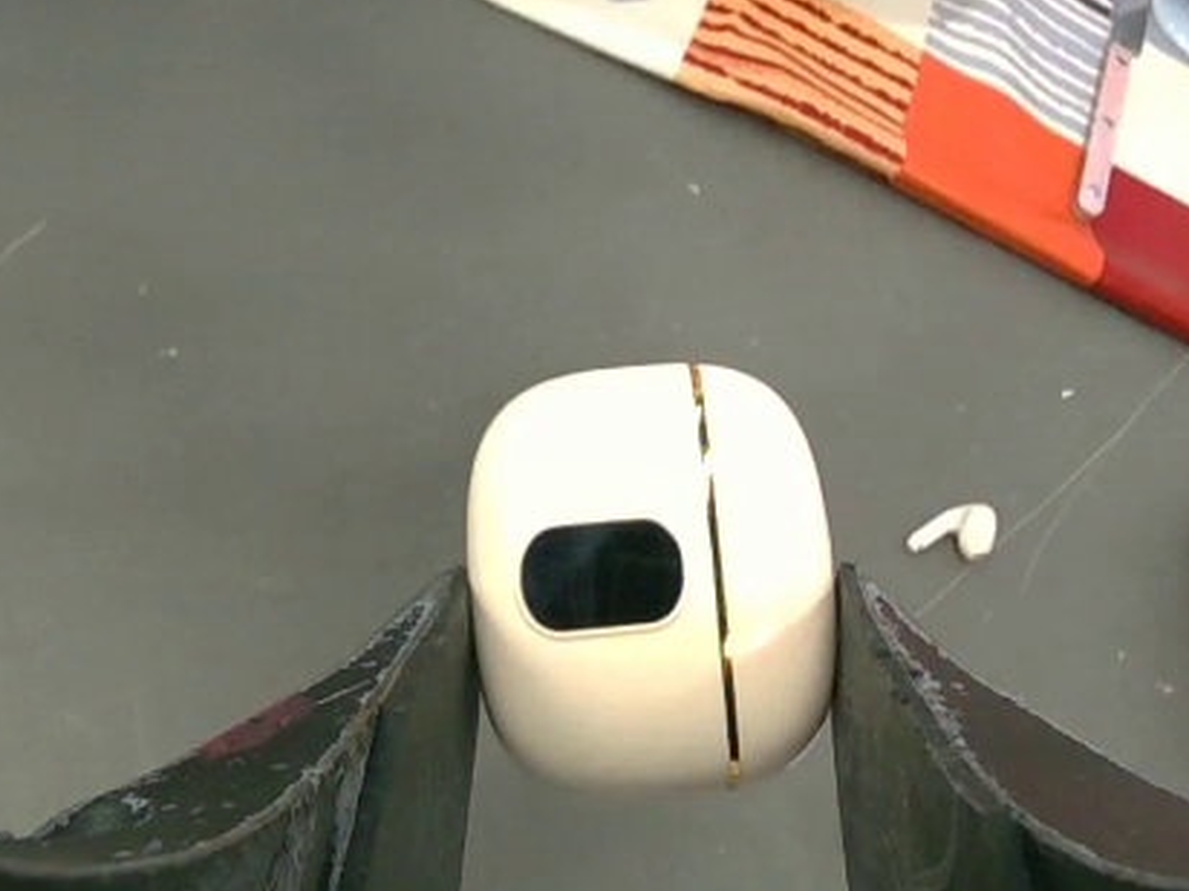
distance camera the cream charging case 129 millimetres
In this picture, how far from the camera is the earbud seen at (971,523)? 371 millimetres
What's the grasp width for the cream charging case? 42 millimetres
